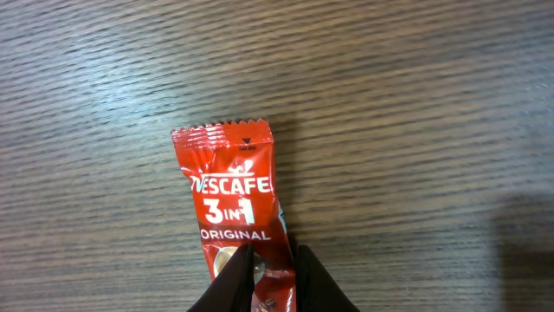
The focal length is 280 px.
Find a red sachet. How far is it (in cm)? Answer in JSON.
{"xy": [223, 150], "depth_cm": 8.7}
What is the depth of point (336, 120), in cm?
8.9
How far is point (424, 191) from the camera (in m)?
0.090
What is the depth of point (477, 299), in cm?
9.6
